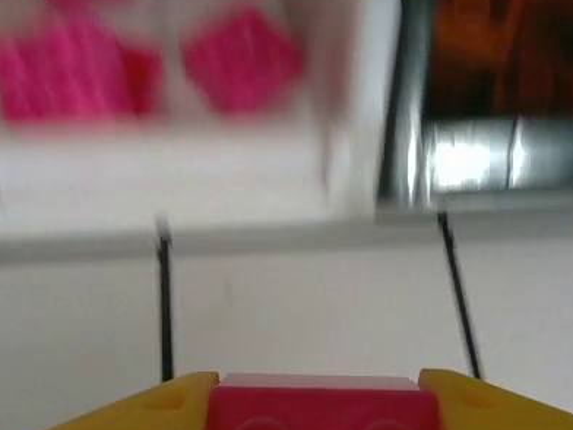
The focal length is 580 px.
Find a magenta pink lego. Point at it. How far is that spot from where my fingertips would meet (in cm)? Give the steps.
Where the fingertips would meet: pixel (308, 404), depth ≈ 9.4 cm
Magenta pink lego: pixel (241, 62), depth ≈ 19.9 cm
Forward = object depth - fingertip depth = 19.9 - 9.4 = 10.5 cm
Right of the fingertips ≈ -2.1 cm
Down from the fingertips ≈ -7.9 cm
Total distance = sqrt(forward^2 + right^2 + down^2) = sqrt(10.5^2 + (-2.1)^2 + (-7.9)^2) = 13.3 cm
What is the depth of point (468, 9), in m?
0.206
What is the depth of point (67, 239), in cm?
18.6
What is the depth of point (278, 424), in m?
0.073
